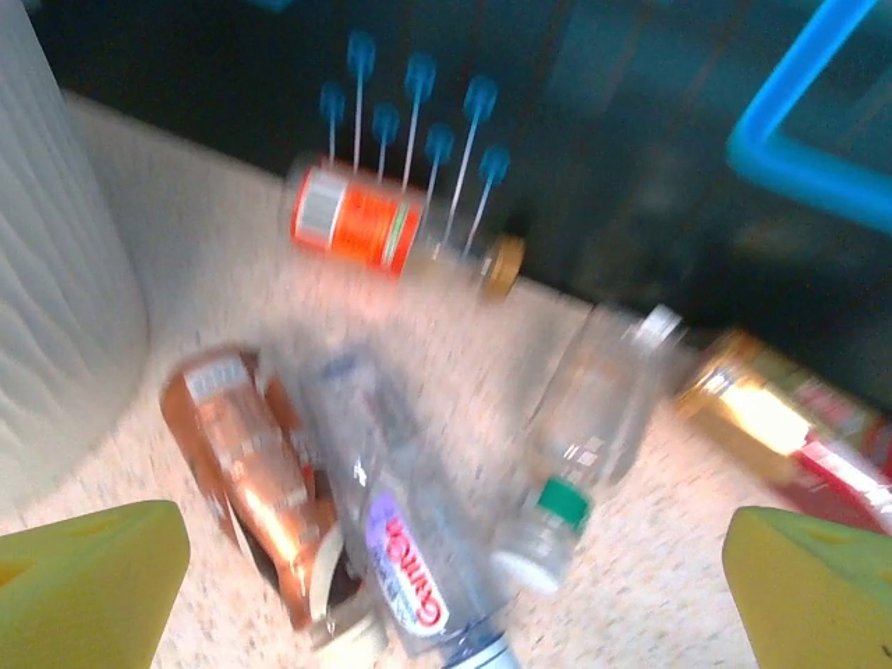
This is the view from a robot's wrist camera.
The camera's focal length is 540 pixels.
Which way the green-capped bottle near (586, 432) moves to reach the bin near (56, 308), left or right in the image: left.
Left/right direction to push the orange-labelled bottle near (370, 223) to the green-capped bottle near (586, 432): right.
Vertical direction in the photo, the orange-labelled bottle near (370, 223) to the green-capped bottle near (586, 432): down.
